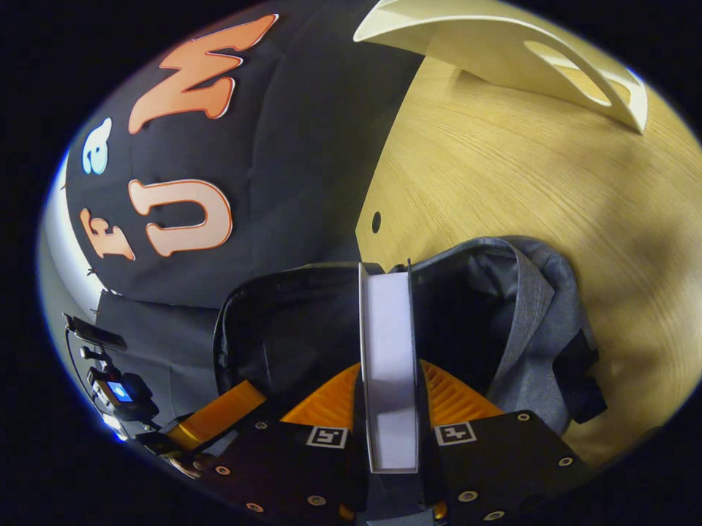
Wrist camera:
depth to the wooden table at [570, 183]: 0.120m
depth order the book at [391, 364] vs the schoolbag at [497, 306] - farther: the schoolbag
the point at [267, 155] range from camera: 0.493m
est. distance the schoolbag at [497, 306] to the wooden table at [570, 183]: 0.149m
